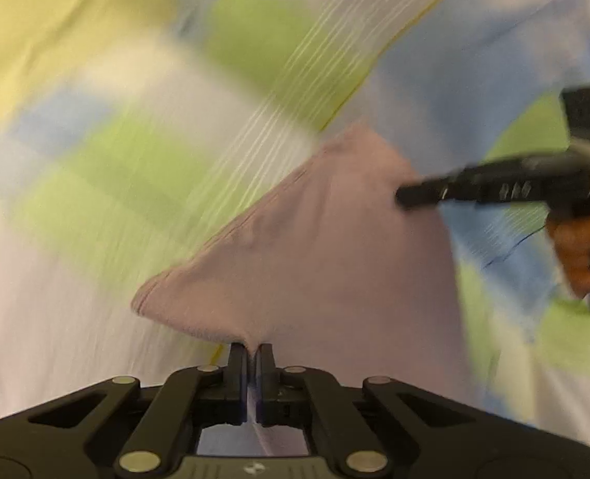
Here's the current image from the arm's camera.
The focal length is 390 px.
[request] Is the point at 472,256 at less than 30 centimetres from the camera?
[reply] no
[request] In this picture, how far from the camera is the point at 281,416? (in cm) Leave out the unit.
[reply] 9.4
[request] Can you tell how far the point at 537,304 is from the camera? (in cm) Leave out the unit.
[reply] 57.1
[request] how far away is the point at 312,94 from the camera in this shot
(in cm) Leave out the unit.
[reply] 39.9
